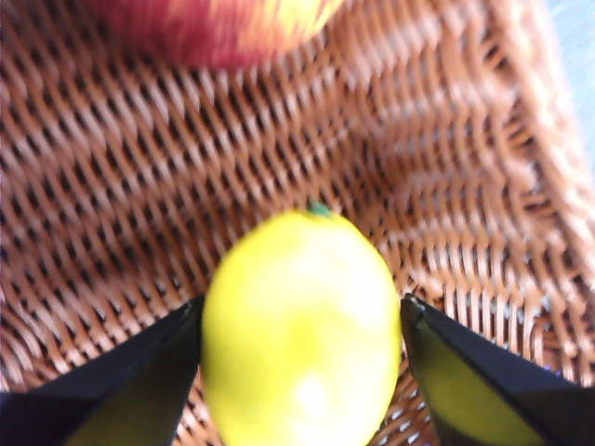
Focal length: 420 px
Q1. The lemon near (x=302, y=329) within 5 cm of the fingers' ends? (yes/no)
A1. yes

